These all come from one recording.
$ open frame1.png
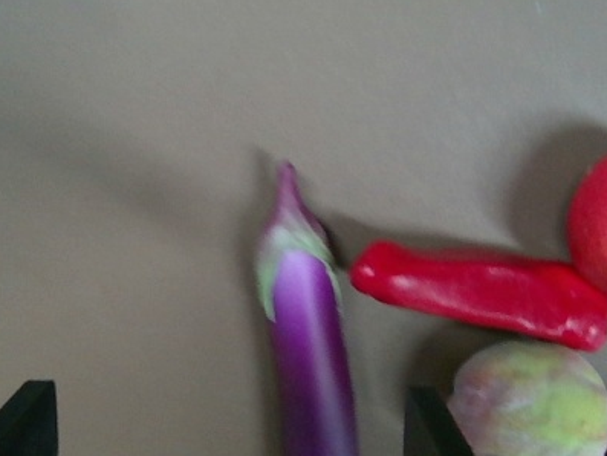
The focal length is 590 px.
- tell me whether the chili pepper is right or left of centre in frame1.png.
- right
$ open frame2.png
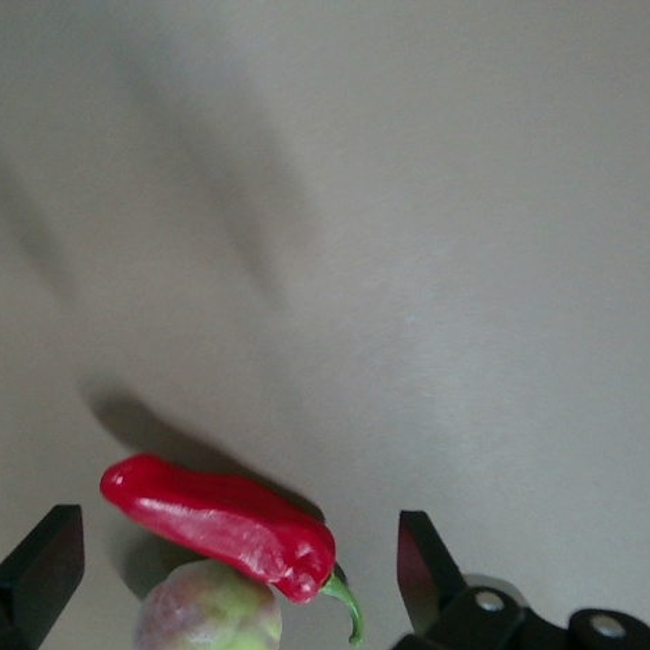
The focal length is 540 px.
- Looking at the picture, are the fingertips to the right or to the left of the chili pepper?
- right
